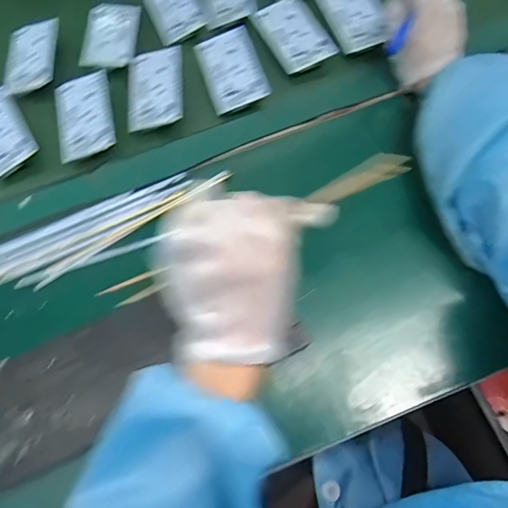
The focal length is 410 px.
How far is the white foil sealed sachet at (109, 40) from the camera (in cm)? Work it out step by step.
Endpoints: (109, 4), (109, 68)
Physical size ~ 8.3 cm
Apparent size = 68 - 4 = 64 px
Distance from the camera = focal length * physical size / apparent size = 410 * 8.3 / 64 = 53.2 cm
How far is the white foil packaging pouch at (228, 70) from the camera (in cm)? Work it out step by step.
Endpoints: (216, 35), (247, 106)
Physical size ~ 9.0 cm
Apparent size = sqrt((247 - 216)**2 + (106 - 35)**2) = 77 px
Distance from the camera = focal length * physical size / apparent size = 410 * 9.0 / 77 = 47.9 cm
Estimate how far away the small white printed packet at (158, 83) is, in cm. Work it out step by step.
Endpoints: (155, 50), (155, 128)
Physical size ~ 9.2 cm
Apparent size = 128 - 50 = 78 px
Distance from the camera = focal length * physical size / apparent size = 410 * 9.2 / 78 = 48.4 cm
